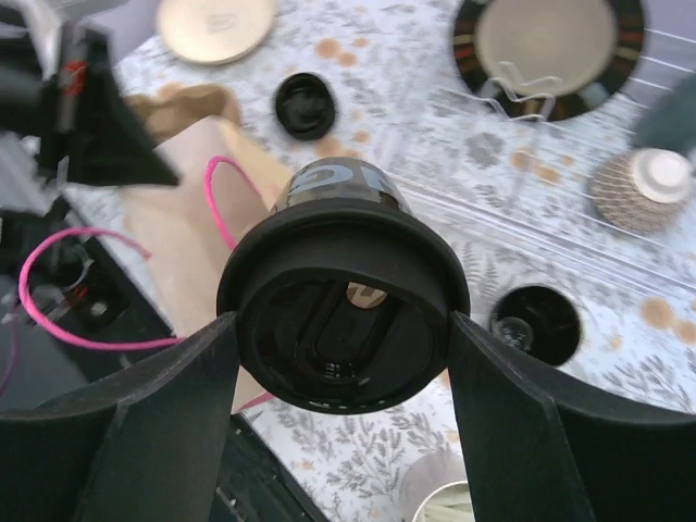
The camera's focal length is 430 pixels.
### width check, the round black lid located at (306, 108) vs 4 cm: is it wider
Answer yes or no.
yes

